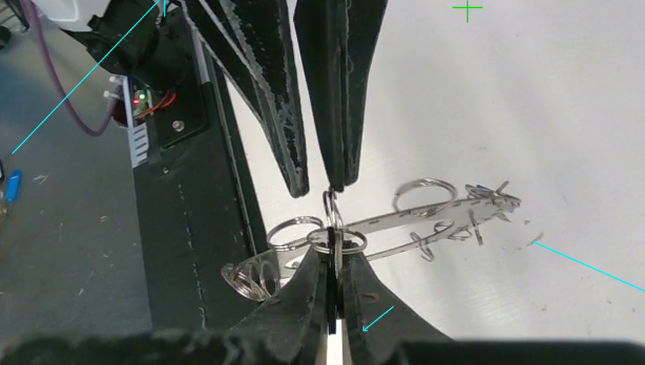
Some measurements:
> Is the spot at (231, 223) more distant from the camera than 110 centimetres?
No.
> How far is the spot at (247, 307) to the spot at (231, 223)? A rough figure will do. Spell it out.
Nine centimetres.
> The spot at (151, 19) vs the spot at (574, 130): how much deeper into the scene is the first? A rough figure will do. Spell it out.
Twelve centimetres.
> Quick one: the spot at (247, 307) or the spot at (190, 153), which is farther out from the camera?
The spot at (190, 153).
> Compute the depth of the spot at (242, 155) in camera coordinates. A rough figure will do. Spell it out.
Fifty-one centimetres.
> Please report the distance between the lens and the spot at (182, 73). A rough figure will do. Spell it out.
Fifty-eight centimetres.
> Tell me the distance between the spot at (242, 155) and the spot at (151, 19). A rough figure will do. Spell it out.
Eighteen centimetres.
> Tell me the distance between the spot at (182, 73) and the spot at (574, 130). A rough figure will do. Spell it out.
Forty-five centimetres.
